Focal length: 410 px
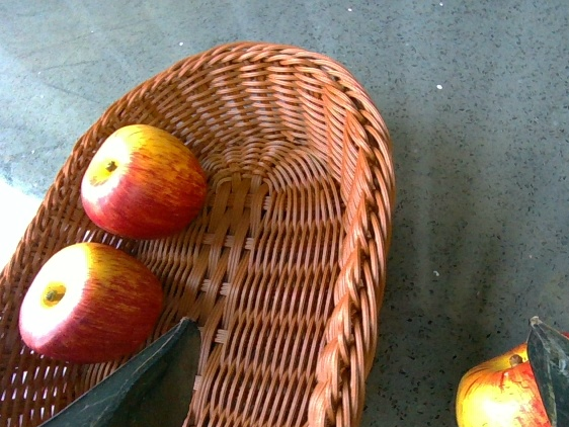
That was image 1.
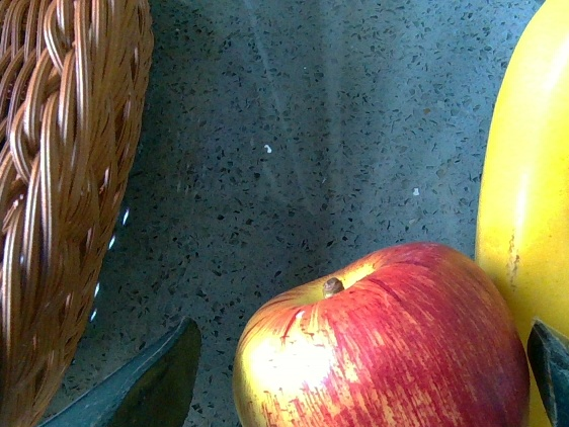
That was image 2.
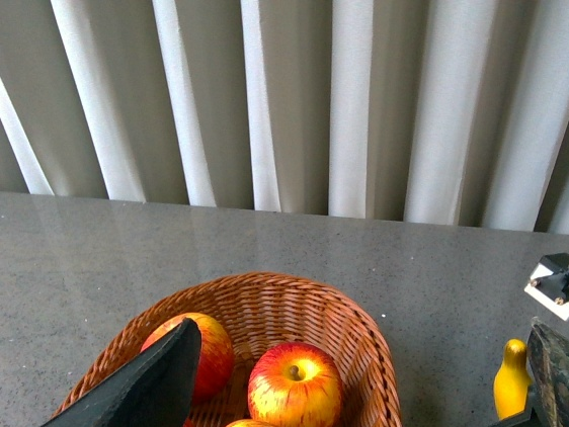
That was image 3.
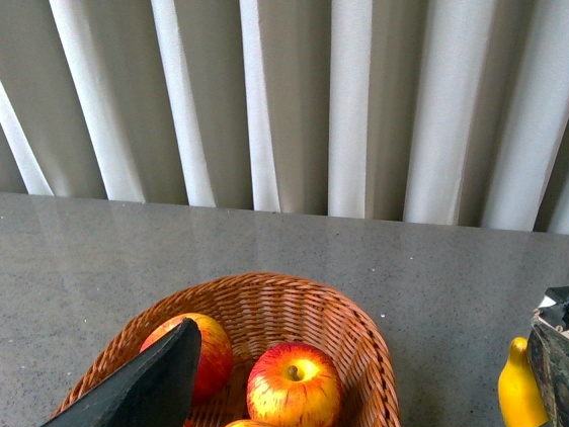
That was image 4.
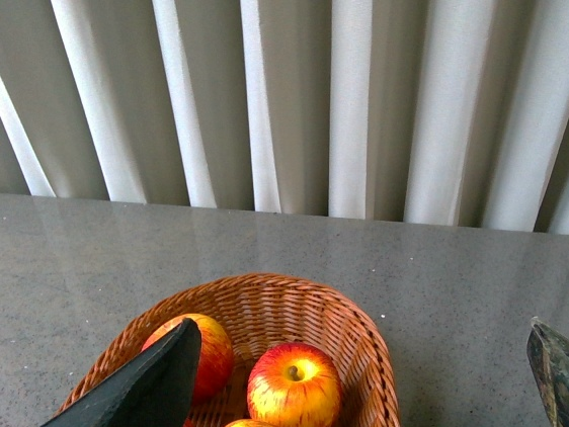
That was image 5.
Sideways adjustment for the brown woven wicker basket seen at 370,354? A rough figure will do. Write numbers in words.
Three centimetres to the right.
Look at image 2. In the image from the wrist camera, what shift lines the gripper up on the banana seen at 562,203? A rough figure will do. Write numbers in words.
Six centimetres to the right, two centimetres up.
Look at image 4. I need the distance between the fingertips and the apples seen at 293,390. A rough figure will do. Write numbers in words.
Nineteen centimetres.
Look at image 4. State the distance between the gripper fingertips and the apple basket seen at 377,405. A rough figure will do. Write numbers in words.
Twenty-one centimetres.
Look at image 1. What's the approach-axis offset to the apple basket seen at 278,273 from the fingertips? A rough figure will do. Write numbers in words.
Fourteen centimetres.
